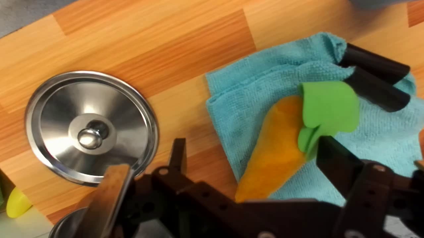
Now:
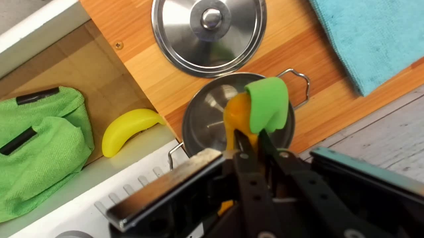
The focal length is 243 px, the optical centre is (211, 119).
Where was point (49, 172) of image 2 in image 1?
out of view
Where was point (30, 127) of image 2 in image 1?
out of view
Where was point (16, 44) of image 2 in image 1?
out of view
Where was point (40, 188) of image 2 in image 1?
out of view
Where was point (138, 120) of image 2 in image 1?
hidden
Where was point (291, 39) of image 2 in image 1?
hidden
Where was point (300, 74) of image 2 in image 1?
hidden
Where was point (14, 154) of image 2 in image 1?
out of view
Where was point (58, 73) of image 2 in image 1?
out of view
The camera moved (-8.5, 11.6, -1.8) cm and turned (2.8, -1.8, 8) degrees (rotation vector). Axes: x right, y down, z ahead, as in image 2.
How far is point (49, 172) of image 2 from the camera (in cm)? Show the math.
Match in image 1: out of view, so can't triangulate
Depth by eye ≈ 28.2 cm
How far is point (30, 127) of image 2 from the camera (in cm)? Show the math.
Match in image 1: out of view, so can't triangulate
Depth by eye ≈ 29.0 cm
